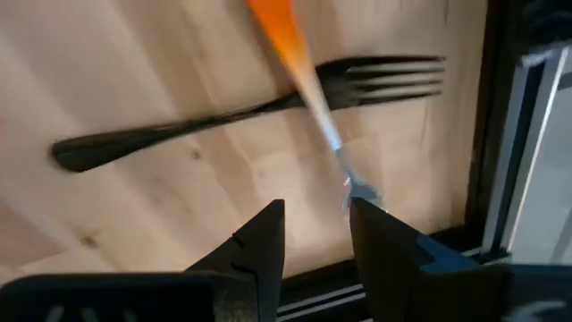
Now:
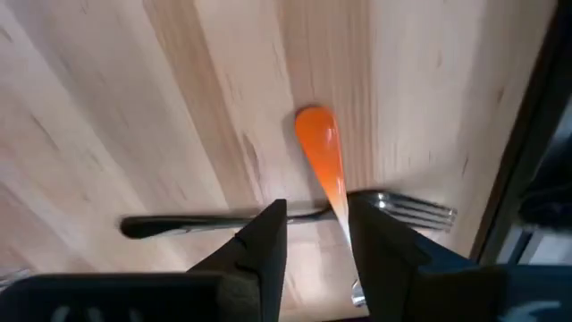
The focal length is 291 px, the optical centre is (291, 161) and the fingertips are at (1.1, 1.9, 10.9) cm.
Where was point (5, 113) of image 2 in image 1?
out of view
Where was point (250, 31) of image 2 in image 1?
out of view
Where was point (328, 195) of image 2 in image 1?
[295, 74]
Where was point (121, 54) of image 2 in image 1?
out of view
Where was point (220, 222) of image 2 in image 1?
[169, 136]
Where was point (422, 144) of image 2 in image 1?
out of view
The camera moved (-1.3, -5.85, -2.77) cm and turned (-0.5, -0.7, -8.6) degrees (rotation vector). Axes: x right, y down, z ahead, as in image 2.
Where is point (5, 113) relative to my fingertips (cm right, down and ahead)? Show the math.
In image 1: out of view, so can't triangulate
Estimated depth ≈ 12.3 cm
Right of the camera = (x − centre x) × depth ÷ focal length = (5 − 291) × 12.3 ÷ 291 = -12.1 cm
Down from the camera = (y − centre y) × depth ÷ focal length = (113 − 161) × 12.3 ÷ 291 = -2.0 cm
From the fingertips = (right, down, depth) − fingertips = (-12.1, -2.0, 12.3) − (1.1, 1.9, 10.9) = (-13.2, -3.9, 1.4) cm
Would closing now pinch that exact spot? no
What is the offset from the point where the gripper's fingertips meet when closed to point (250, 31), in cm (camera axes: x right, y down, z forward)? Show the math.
In image 1: out of view, so can't triangulate
Estimated depth ≈ 10.8 cm
Right of the camera = (x − centre x) × depth ÷ focal length = (250 − 291) × 10.8 ÷ 291 = -1.5 cm
Down from the camera = (y − centre y) × depth ÷ focal length = (31 − 161) × 10.8 ÷ 291 = -4.8 cm
From the fingertips = (right, down, depth) − fingertips = (-1.5, -4.8, 10.8) − (1.1, 1.9, 10.9) = (-2.6, -6.7, -0.1) cm
Would closing now pinch that exact spot? no
